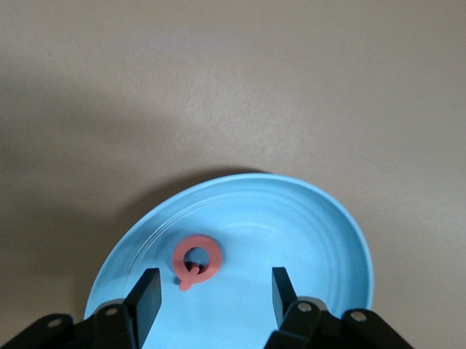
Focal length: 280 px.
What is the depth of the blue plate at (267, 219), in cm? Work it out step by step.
Physical size ≈ 17.5 cm
Edges: (105, 261), (370, 261)
Apparent size = 370 − 105 = 265 px
Depth = focal length × physical size / apparent size = 280 × 17.5 / 265 = 18.5 cm
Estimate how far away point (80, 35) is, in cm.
15.3
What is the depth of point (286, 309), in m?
0.116
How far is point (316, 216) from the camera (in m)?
0.200
